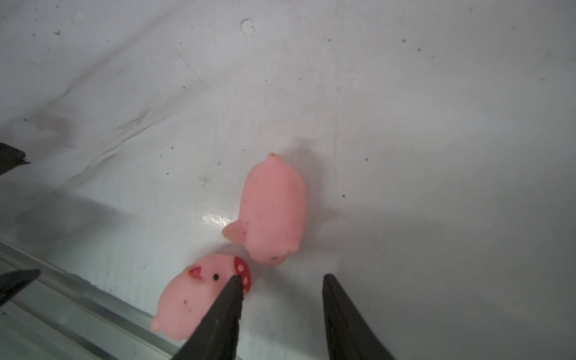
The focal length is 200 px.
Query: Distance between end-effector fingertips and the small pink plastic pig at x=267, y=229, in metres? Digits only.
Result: 0.030
